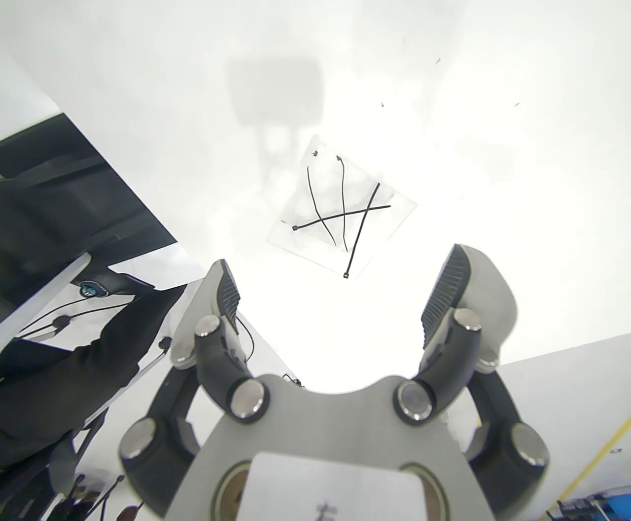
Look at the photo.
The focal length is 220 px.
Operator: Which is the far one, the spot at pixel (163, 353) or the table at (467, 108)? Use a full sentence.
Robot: Seen from the camera, of the spot at pixel (163, 353) and the table at (467, 108) the further one is the spot at pixel (163, 353).
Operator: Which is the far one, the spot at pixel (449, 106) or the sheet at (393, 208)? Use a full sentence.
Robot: Seen from the camera, of the spot at pixel (449, 106) and the sheet at (393, 208) the further one is the sheet at (393, 208).
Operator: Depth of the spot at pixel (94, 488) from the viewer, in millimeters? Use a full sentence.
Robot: The estimated depth of the spot at pixel (94, 488) from the camera is 2434mm.
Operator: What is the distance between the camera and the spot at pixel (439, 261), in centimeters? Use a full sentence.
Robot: The range from the camera to the spot at pixel (439, 261) is 25.8cm.
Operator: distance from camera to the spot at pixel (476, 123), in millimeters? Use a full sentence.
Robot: From where the picture was taken, the spot at pixel (476, 123) is about 186mm away.
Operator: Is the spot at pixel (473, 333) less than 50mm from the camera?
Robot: No.
